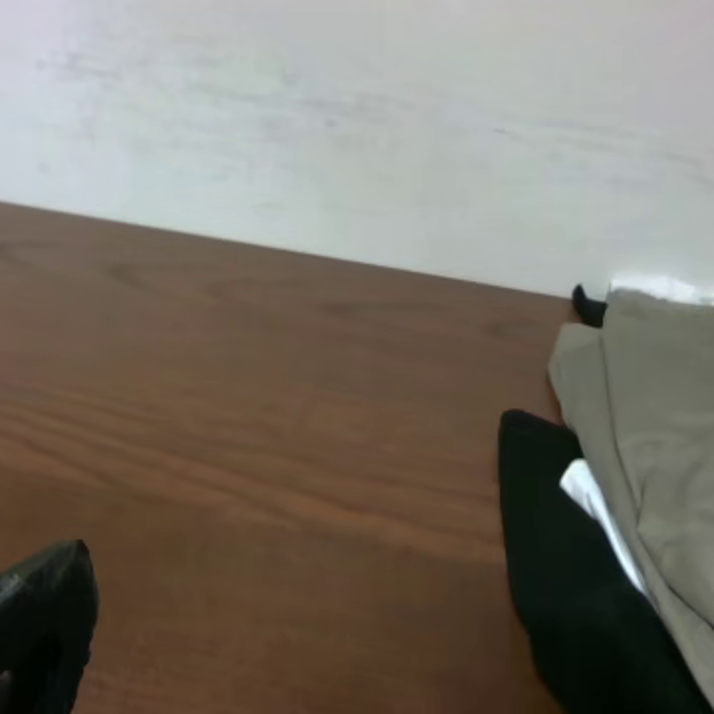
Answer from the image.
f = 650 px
Estimate the gripper-frame move that brings the fingertips to the black garment located at (x=603, y=651). In cm, please. Leave out the unit. Positive means right and down and forward.
Answer:
8.5, 16.1, 12.8
